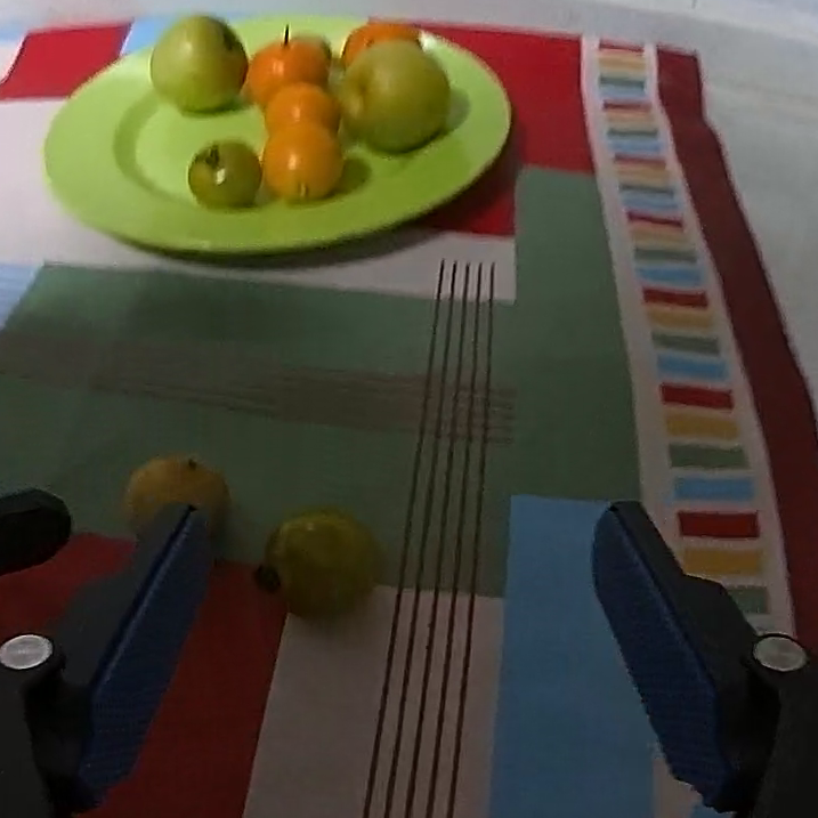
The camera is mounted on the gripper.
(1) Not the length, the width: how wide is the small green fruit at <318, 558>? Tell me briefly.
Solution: Around 2.7 cm across.
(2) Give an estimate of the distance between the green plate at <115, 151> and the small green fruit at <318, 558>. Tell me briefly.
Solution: Looks like 23.3 cm.
